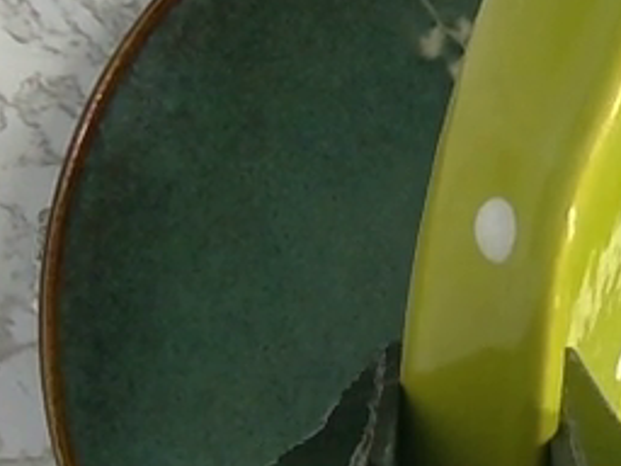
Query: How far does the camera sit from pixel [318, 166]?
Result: approx. 22.2cm
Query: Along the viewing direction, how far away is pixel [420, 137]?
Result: approx. 23.4cm
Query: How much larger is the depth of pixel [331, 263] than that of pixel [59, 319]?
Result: approx. 4.0cm
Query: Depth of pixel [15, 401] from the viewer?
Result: approx. 20.5cm
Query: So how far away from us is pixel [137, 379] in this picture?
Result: approx. 19.3cm
